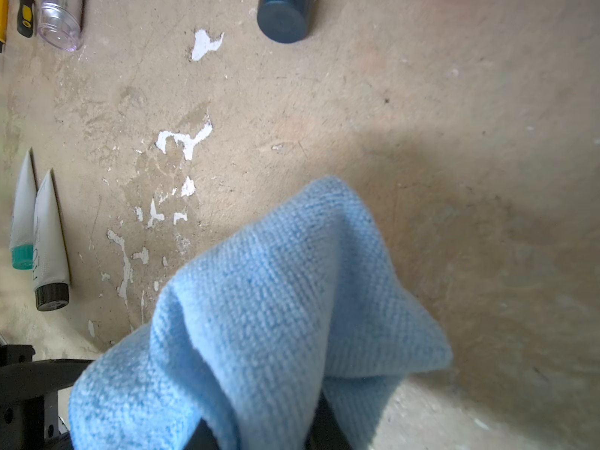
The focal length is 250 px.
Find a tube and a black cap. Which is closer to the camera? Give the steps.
Tube: pixel (52, 277), depth ≈ 27.1 cm
Black cap: pixel (284, 16), depth ≈ 12.4 cm
Comparison: 12.4 < 27.1
Closer: black cap
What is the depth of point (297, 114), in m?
0.145
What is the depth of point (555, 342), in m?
0.091
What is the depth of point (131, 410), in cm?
8.0
